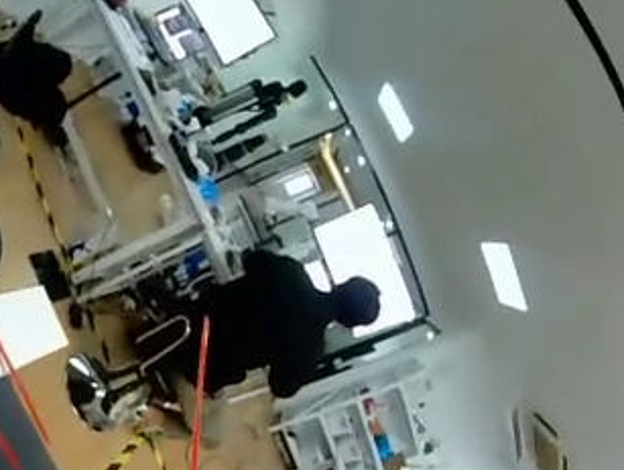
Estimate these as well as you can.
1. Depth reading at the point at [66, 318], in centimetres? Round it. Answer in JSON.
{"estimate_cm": 163}
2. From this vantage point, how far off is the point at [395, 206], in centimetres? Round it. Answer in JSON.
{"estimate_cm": 609}
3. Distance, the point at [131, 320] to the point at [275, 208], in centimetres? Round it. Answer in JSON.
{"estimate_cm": 158}
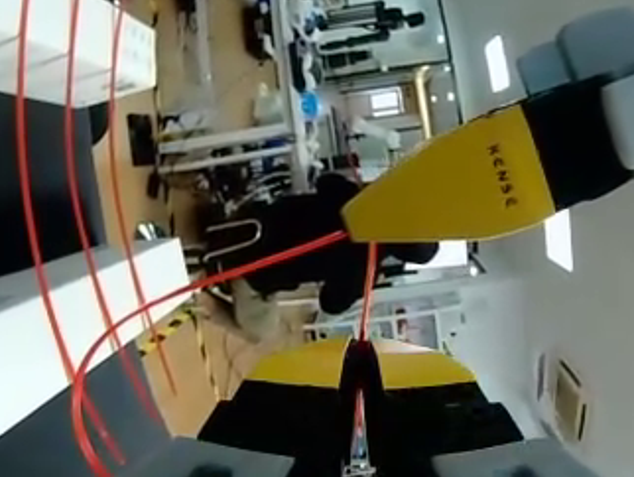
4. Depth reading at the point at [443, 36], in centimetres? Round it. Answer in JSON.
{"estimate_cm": 478}
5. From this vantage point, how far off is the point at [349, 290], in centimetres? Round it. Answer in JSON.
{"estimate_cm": 165}
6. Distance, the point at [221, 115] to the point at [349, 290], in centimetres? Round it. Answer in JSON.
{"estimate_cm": 180}
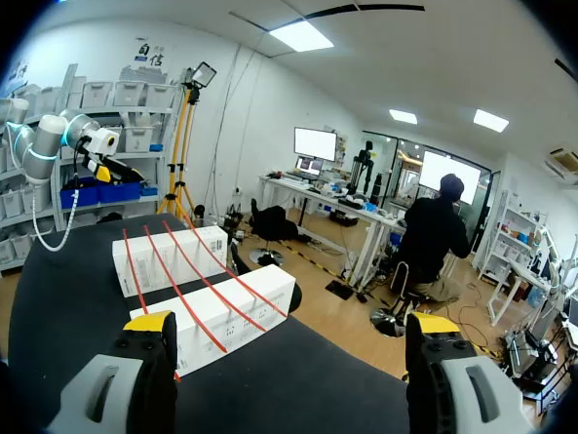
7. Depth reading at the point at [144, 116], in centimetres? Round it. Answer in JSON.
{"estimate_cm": 123}
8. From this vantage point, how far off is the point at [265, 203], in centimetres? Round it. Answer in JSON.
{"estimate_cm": 308}
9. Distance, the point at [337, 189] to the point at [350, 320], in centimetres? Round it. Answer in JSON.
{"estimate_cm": 125}
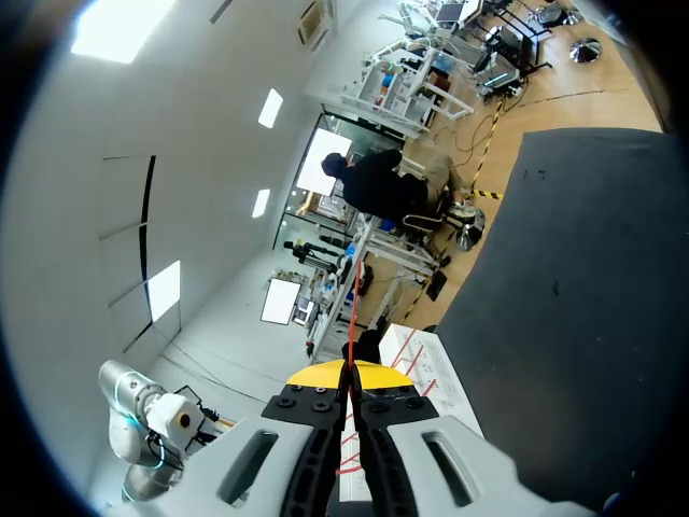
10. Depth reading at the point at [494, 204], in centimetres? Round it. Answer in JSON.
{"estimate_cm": 139}
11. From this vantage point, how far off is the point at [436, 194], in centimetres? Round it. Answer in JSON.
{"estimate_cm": 140}
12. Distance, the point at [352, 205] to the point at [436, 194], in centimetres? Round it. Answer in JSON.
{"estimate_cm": 59}
